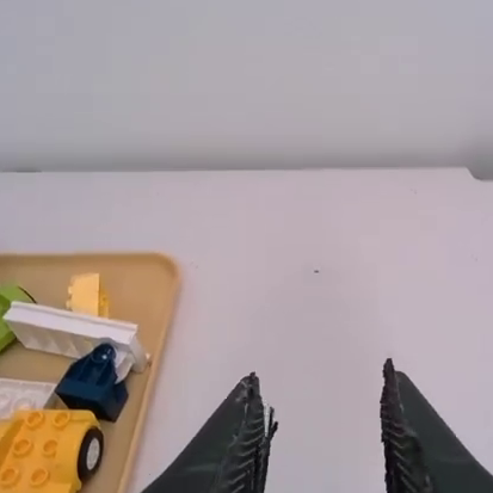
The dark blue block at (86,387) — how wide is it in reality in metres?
about 0.041 m

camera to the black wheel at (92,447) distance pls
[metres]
about 0.271 m

